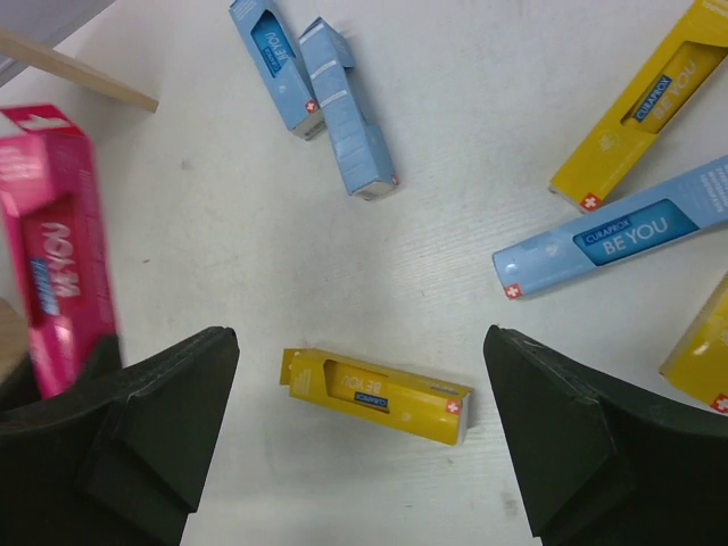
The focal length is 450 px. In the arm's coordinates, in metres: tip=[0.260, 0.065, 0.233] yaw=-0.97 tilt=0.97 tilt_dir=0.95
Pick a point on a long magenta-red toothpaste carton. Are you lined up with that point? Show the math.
Long magenta-red toothpaste carton: at (49, 192)
Spot straight below the gripper: (486, 300)
Offset right in the picture ≈ -0.176 m
Offset up in the picture ≈ 0.059 m
Picture right, in the arm's axes = (cos(yaw), sin(yaw)) = (cos(-0.97), sin(-0.97)) = (0.565, -0.825)
Picture up, in the arm's axes = (-sin(yaw), cos(yaw)) = (0.825, 0.565)
Move = offset right × picture right + offset up × picture up = -0.176 × (0.565, -0.825) + 0.059 × (0.825, 0.565) = (-0.051, 0.179) m
Goal = tip + move = (0.260, 0.065) + (-0.051, 0.179) = (0.209, 0.244) m
Distance to move = √((-0.051)² + 0.179²) = 0.186 m
Lined up (within 0.02 m)? 0.186 ≥ 0.02, so no
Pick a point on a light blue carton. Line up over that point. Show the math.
Light blue carton: at (271, 46)
Spot straight below the gripper: (486, 300)
Offset right in the picture ≈ -0.202 m
Offset up in the picture ≈ 0.244 m
Picture right, in the arm's axes = (cos(yaw), sin(yaw)) = (cos(-0.97), sin(-0.97)) = (0.565, -0.825)
Picture up, in the arm's axes = (-sin(yaw), cos(yaw)) = (0.825, 0.565)
Move = offset right × picture right + offset up × picture up = -0.202 × (0.565, -0.825) + 0.244 × (0.825, 0.565) = (0.087, 0.305) m
Goal = tip + move = (0.260, 0.065) + (0.087, 0.305) = (0.347, 0.370) m
Distance to move = √(0.087² + 0.305²) = 0.317 m
Lined up already (within 0.02 m)? 0.317 ≥ 0.02, so no
